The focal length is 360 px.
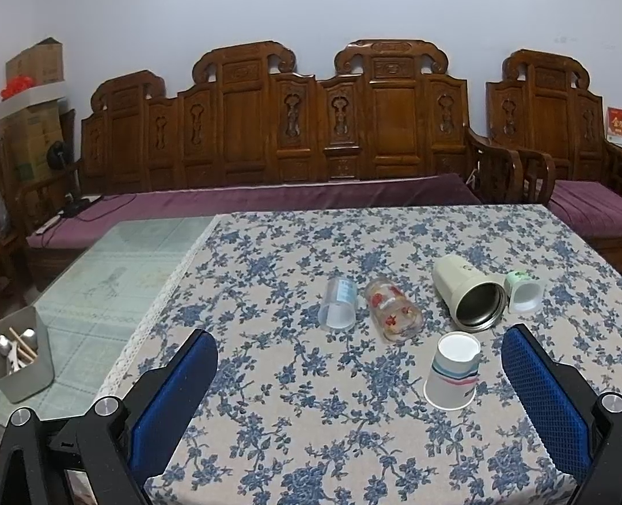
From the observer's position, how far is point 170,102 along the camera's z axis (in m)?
1.60

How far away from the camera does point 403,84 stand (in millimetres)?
1436

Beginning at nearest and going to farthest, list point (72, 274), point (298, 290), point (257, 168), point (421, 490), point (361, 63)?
1. point (421, 490)
2. point (298, 290)
3. point (72, 274)
4. point (361, 63)
5. point (257, 168)

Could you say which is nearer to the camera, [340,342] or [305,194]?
[340,342]

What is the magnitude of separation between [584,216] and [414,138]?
32.44 inches

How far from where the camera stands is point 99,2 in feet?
4.58

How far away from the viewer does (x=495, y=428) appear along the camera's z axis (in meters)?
0.35

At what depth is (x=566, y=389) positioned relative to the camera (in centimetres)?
6.7

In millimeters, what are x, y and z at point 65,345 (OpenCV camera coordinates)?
(-483, 186, 553)

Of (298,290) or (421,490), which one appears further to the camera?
(298,290)

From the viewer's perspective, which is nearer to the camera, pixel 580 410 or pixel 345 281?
pixel 580 410

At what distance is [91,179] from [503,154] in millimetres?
2088

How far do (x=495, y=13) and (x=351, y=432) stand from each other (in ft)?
5.88

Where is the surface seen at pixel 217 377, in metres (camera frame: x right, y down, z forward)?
(-0.140, 0.182, 0.486)

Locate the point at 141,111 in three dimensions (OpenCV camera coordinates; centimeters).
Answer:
(-92.7, -72.0, 162.6)

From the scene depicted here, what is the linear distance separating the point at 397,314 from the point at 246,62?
1.43 meters

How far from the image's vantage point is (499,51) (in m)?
1.32

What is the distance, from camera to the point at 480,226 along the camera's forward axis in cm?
82.2

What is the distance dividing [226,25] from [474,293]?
5.358 feet

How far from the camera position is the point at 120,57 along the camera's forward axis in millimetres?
1549

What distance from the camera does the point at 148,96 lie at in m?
1.61

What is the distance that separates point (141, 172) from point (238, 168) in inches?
22.54

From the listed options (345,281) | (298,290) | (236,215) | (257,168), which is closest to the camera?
(345,281)
